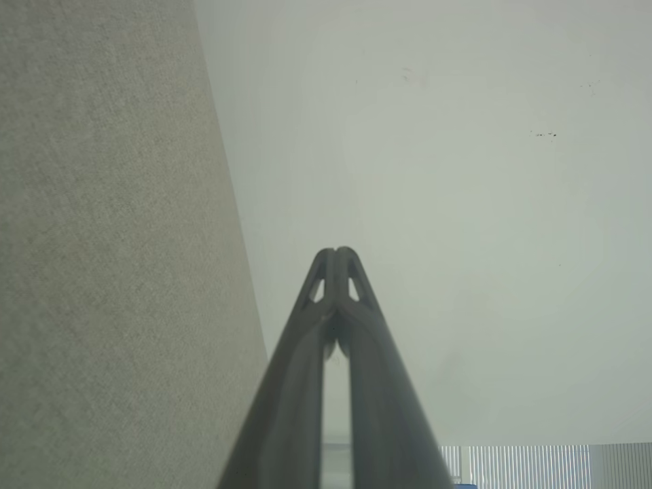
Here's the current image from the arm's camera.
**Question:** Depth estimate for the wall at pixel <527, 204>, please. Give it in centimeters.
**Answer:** 55.4 cm

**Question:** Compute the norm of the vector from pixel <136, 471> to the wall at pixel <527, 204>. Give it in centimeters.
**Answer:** 61.9 cm

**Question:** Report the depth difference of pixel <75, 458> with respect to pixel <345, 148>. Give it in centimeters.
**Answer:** -37.6 cm

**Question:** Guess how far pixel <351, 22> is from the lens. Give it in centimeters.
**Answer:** 47.7 cm

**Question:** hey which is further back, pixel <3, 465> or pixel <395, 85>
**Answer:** pixel <395, 85>

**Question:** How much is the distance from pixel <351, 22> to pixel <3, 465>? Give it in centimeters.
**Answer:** 56.8 cm

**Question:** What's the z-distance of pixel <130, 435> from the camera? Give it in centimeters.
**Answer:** 21.5 cm

